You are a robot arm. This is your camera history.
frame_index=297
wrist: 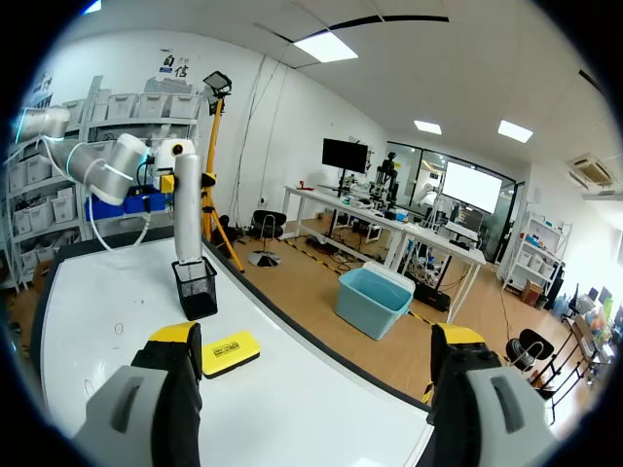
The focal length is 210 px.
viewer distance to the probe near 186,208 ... 278 mm.
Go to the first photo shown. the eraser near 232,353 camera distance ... 265 mm.
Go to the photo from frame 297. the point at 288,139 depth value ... 2952 mm.
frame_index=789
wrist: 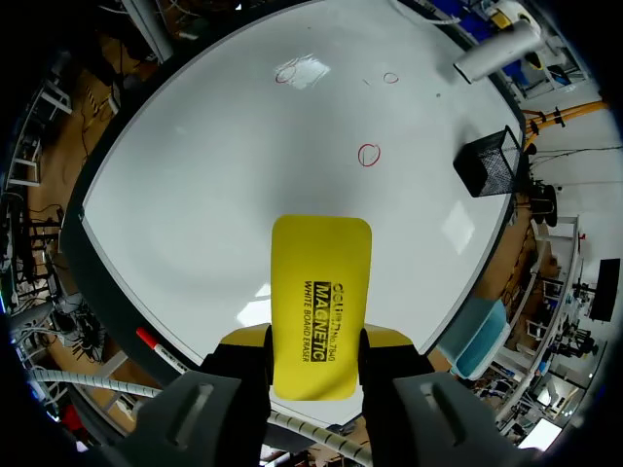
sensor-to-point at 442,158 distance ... 246 mm.
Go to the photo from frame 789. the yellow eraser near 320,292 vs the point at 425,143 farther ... The point at 425,143.
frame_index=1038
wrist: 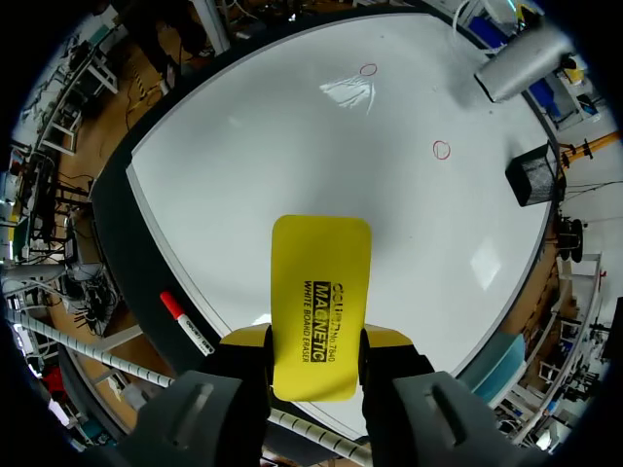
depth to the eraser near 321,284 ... 90 mm.
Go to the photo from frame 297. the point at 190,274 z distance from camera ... 347 mm.
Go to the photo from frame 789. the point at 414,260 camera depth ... 245 mm.
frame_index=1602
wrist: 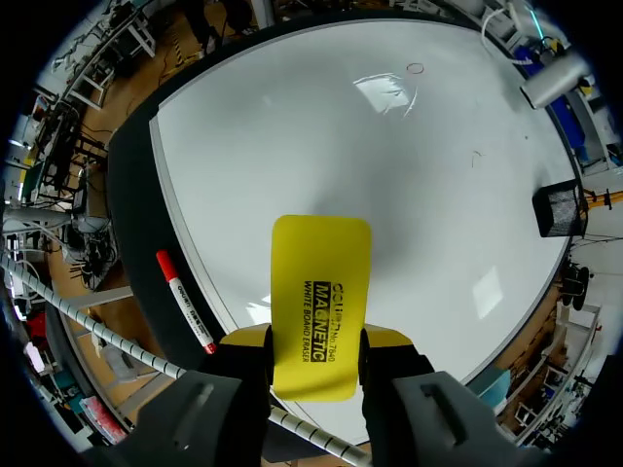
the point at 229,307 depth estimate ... 185 mm.
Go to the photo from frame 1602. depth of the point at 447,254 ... 185 mm.
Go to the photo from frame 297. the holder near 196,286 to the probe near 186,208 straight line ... 139 mm.
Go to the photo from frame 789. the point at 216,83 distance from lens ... 195 mm.
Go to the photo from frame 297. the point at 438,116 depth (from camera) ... 2926 mm.
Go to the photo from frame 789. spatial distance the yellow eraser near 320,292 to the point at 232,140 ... 206 mm.
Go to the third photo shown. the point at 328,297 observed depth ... 89 mm.
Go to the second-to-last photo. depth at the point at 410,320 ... 204 mm.
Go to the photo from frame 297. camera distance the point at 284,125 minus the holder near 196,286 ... 2450 mm.
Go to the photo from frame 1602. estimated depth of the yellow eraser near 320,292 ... 92 mm.
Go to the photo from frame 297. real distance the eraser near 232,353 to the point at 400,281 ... 1642 mm.
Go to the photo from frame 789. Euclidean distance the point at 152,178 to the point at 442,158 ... 404 mm.
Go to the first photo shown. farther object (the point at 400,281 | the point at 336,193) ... The point at 336,193.
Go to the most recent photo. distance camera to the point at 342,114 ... 192 mm.
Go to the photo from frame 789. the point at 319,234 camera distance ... 92 mm.
